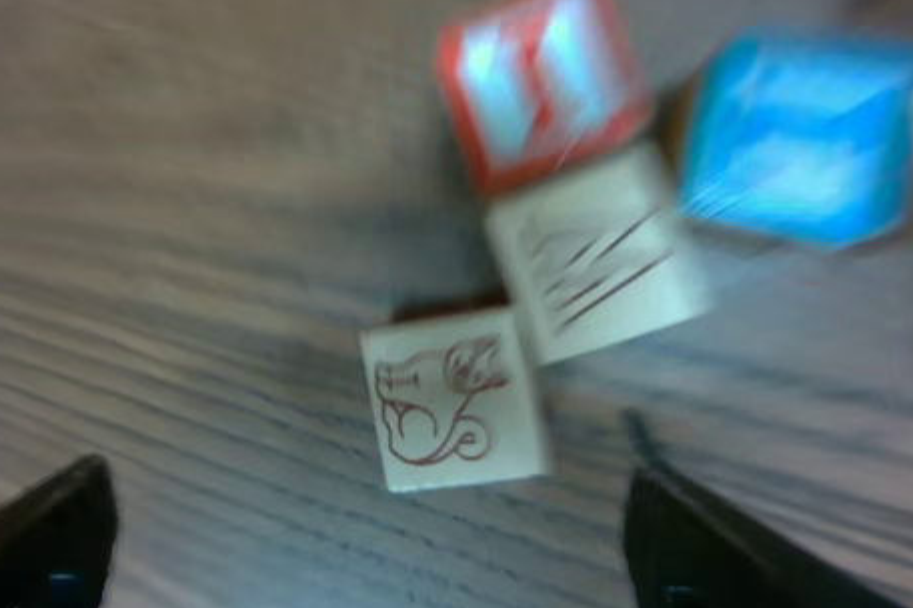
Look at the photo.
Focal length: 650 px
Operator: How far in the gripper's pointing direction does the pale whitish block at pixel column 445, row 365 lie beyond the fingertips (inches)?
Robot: about 1.1 inches
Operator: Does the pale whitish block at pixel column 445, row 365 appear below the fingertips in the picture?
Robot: no
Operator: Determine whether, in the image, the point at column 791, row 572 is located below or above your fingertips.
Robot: below
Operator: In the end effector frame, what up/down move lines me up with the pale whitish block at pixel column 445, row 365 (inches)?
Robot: up by 0.1 inches
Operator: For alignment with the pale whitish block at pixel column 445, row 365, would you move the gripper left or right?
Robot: right
